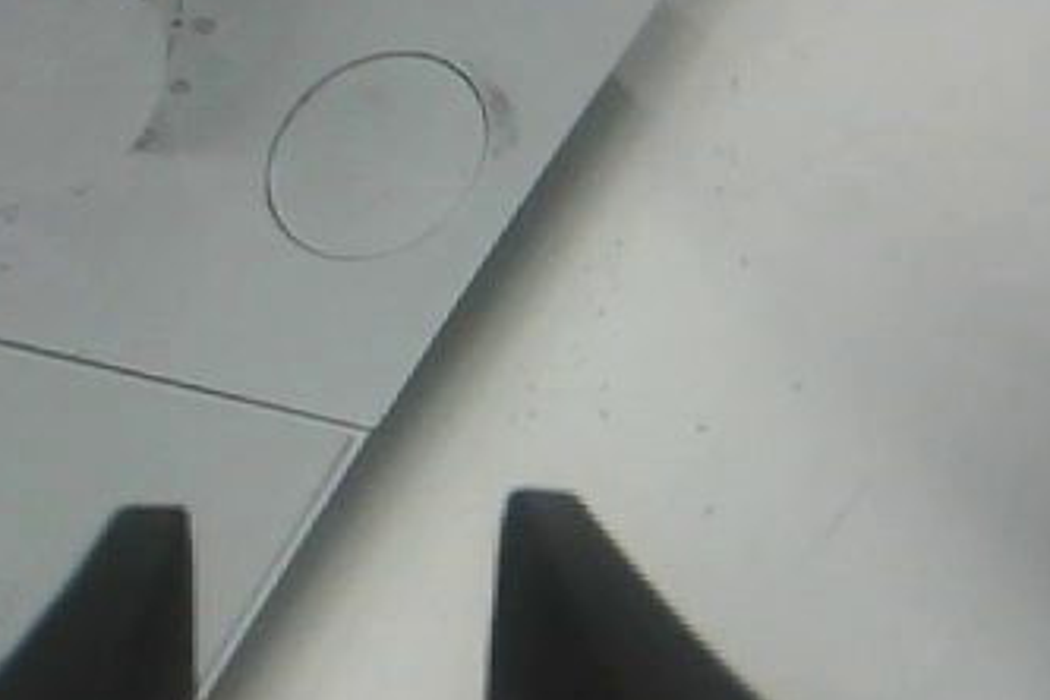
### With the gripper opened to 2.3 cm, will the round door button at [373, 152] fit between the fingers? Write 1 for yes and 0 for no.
0

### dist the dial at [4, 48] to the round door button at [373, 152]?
6.6 cm.

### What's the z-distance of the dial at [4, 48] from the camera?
18.5 cm.

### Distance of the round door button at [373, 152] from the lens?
23.3 cm.

